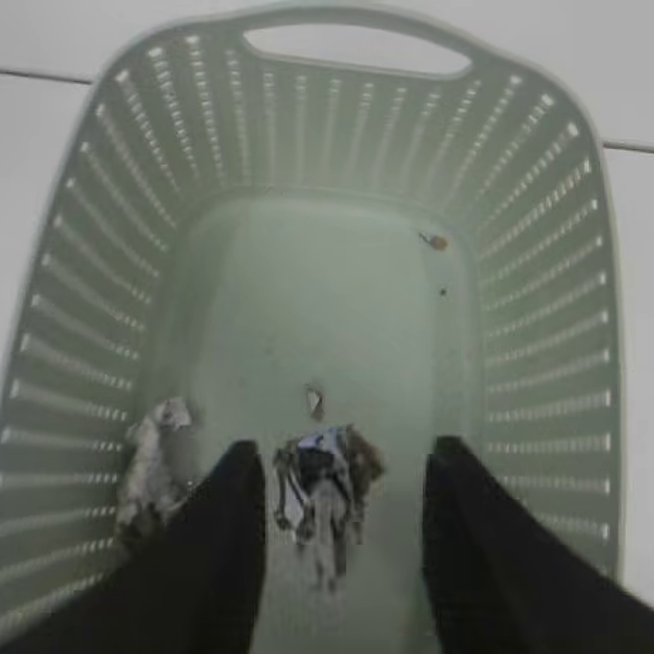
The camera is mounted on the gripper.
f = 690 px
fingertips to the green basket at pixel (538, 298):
0.133 metres
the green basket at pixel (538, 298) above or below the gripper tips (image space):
above
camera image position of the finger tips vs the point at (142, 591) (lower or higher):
higher
